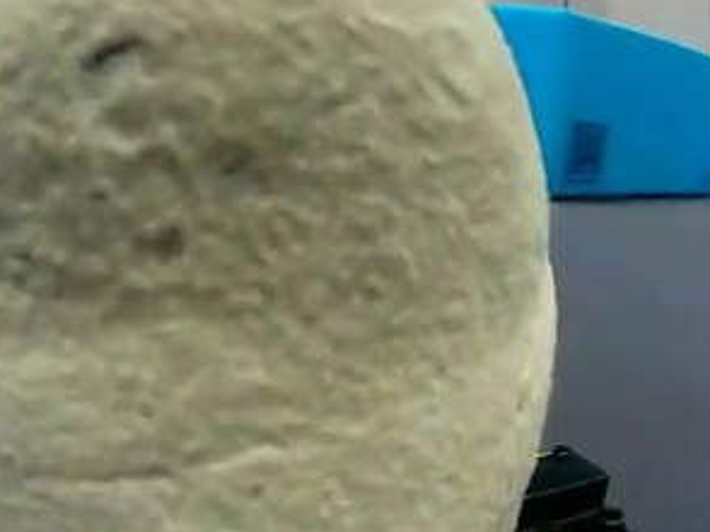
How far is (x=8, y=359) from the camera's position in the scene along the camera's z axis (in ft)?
0.12

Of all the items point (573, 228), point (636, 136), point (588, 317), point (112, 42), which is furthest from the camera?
point (636, 136)

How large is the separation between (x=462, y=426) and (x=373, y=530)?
1.4 cm

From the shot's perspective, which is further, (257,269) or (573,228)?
(573,228)

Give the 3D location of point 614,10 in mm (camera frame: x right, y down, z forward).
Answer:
(1240, -1085, 1876)

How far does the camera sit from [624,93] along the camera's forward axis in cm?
35.4

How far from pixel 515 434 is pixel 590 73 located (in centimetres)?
36.0

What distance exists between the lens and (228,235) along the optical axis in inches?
1.61

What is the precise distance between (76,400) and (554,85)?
1.248ft

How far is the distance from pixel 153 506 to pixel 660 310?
0.27 metres

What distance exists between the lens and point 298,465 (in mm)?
44

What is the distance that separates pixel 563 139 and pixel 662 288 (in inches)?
5.71

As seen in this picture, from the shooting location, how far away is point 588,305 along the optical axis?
0.24 m

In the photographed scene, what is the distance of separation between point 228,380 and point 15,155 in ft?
0.09

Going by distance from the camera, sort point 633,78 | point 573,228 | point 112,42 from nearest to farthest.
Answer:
point 112,42, point 573,228, point 633,78

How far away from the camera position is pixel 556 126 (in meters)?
0.35

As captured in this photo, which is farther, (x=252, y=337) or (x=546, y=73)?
(x=546, y=73)

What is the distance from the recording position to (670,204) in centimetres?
40.2

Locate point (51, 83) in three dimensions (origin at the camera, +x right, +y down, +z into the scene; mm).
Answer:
(-24, -15, 35)

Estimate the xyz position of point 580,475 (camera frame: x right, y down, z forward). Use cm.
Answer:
(4.1, 3.5, 7.7)

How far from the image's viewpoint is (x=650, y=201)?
40.0cm

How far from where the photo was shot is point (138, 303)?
4.0 centimetres
